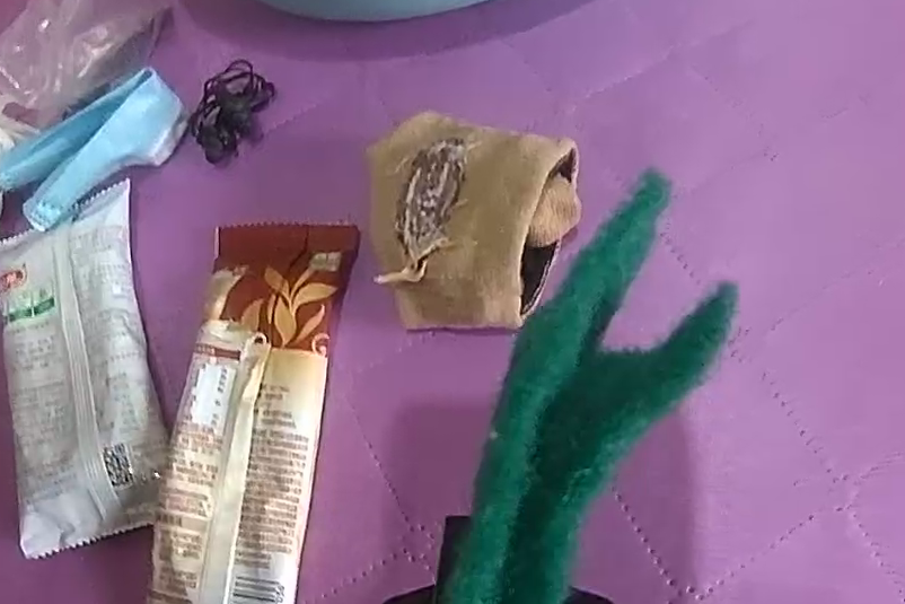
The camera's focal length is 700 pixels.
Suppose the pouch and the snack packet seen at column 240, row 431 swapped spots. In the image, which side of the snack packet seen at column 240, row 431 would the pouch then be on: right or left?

Left

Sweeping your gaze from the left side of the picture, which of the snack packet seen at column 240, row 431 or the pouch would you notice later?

The pouch

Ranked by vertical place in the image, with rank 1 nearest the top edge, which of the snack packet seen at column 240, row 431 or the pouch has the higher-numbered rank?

The snack packet

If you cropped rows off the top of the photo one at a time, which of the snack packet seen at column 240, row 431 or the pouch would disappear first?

The pouch

